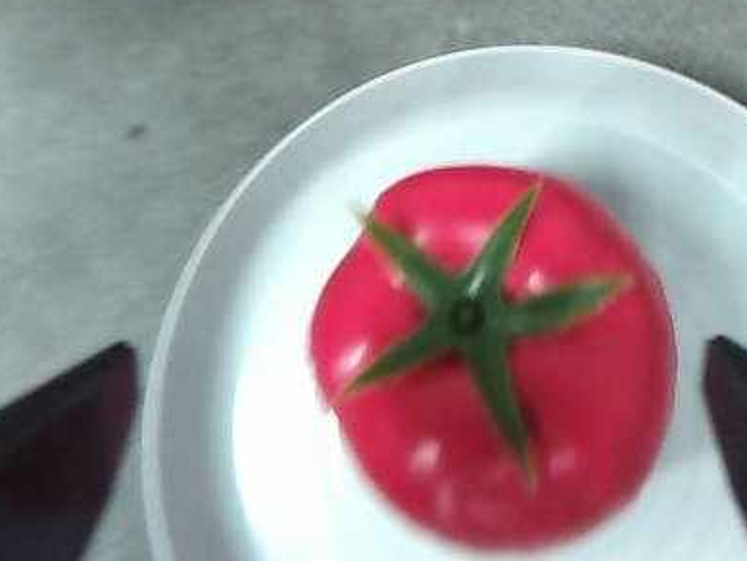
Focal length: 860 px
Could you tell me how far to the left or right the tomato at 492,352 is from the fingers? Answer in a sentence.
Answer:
The lateral offset of the tomato at 492,352 from the gripper fingertips is 12mm to the right.
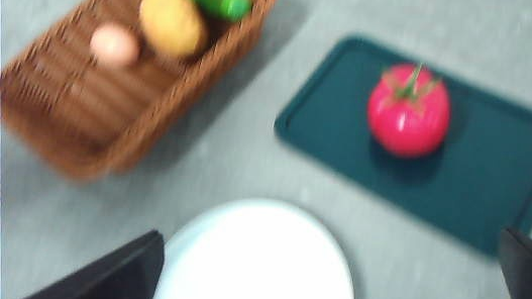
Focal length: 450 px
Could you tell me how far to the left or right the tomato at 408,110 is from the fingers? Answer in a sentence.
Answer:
The lateral offset of the tomato at 408,110 from the gripper fingertips is 68mm to the right.
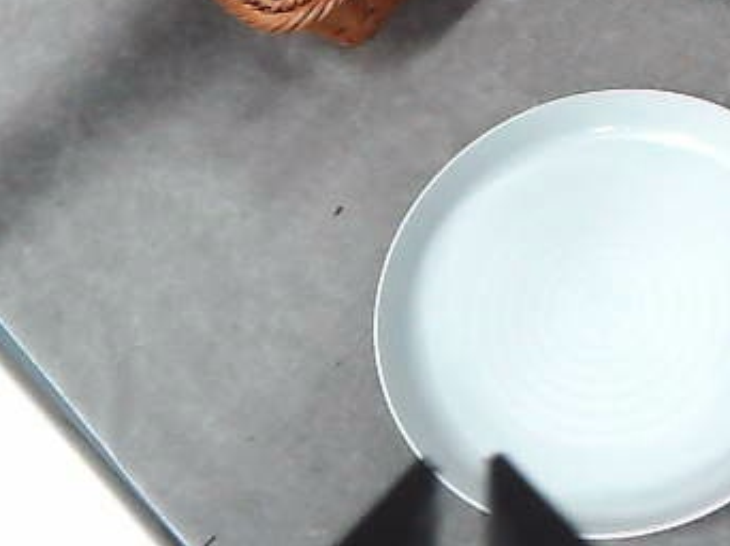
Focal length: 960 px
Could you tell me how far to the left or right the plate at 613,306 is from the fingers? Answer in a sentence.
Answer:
The lateral offset of the plate at 613,306 from the gripper fingertips is 61mm to the right.
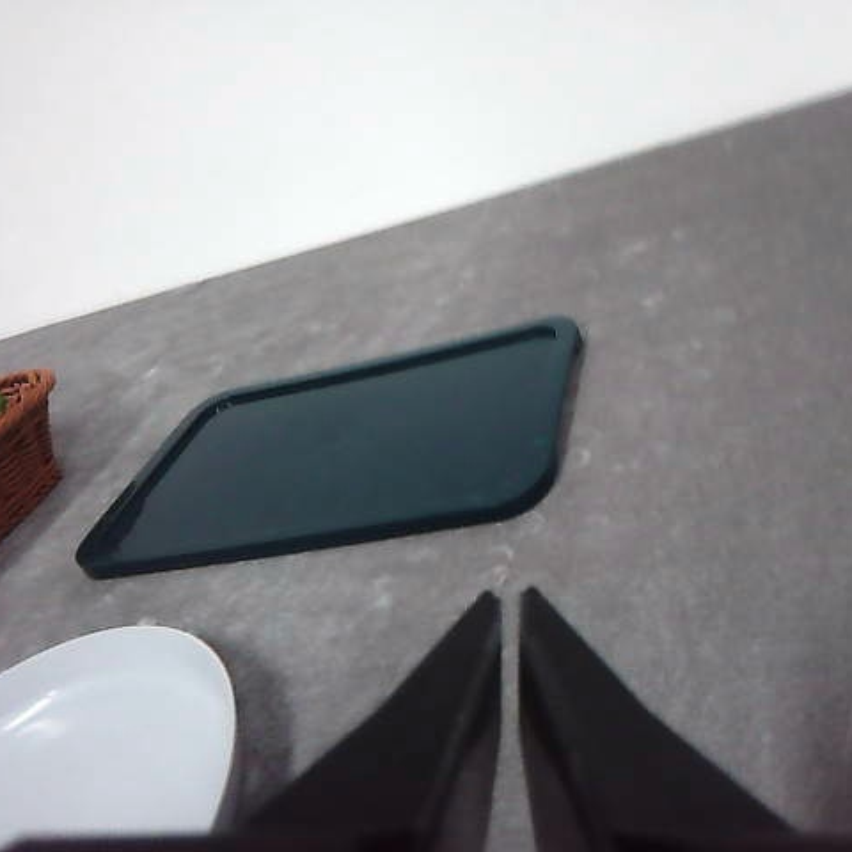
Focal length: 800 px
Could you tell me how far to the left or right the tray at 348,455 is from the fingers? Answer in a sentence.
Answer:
The lateral offset of the tray at 348,455 from the gripper fingertips is 83mm to the left.
